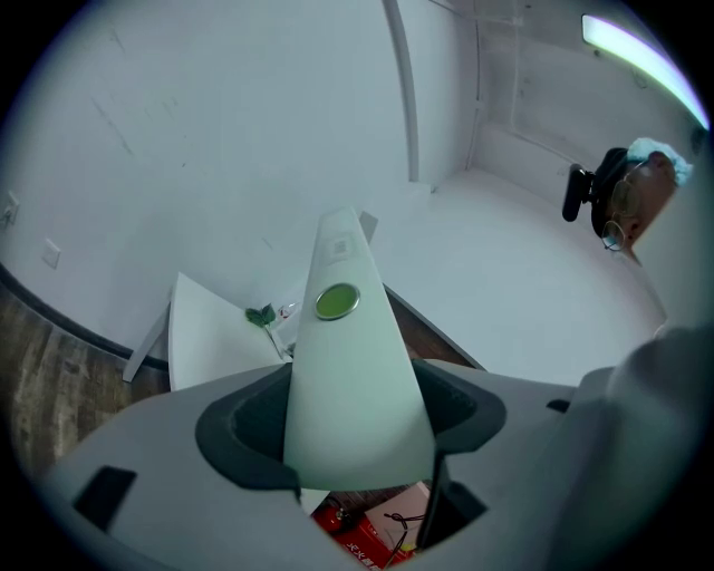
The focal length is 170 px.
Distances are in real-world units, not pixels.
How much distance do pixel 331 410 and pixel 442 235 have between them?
1.20m

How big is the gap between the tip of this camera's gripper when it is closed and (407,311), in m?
0.96

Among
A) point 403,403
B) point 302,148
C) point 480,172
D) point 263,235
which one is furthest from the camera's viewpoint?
point 480,172

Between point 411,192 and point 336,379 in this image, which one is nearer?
point 336,379

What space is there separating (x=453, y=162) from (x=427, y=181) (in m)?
0.43

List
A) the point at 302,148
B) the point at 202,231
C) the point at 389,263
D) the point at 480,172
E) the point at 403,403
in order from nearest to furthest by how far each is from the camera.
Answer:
the point at 403,403, the point at 202,231, the point at 302,148, the point at 389,263, the point at 480,172

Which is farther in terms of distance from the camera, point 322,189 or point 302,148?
point 322,189

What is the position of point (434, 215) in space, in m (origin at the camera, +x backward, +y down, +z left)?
(-1.145, -0.499, -0.587)

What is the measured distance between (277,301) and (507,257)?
1.43 metres

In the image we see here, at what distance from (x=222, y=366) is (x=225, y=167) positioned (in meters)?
0.66

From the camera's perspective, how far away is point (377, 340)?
0.277 feet

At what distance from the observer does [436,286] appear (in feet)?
2.91

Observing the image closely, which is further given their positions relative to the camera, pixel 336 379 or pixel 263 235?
pixel 263 235

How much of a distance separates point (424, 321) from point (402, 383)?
2.934 feet

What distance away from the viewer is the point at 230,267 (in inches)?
26.50

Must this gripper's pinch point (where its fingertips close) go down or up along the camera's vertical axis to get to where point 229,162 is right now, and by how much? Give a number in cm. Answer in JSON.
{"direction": "up", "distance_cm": 48.3}

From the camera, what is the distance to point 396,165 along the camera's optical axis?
95.7 cm

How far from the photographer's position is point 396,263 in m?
1.02

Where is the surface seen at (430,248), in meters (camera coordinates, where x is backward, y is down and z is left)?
(-1.017, -0.220, -0.475)

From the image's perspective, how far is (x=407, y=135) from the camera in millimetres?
846

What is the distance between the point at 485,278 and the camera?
0.83 meters

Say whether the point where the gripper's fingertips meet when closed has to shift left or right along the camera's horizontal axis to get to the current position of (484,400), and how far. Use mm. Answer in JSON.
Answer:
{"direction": "right", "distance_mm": 33}

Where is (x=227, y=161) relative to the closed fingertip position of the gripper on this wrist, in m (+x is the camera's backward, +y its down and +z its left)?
(-0.324, -0.485, 0.464)

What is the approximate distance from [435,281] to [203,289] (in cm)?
112.1

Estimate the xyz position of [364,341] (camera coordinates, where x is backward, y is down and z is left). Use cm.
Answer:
(-8.5, 3.1, -0.4)

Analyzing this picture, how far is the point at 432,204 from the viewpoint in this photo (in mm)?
1207

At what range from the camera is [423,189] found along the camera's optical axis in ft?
3.51
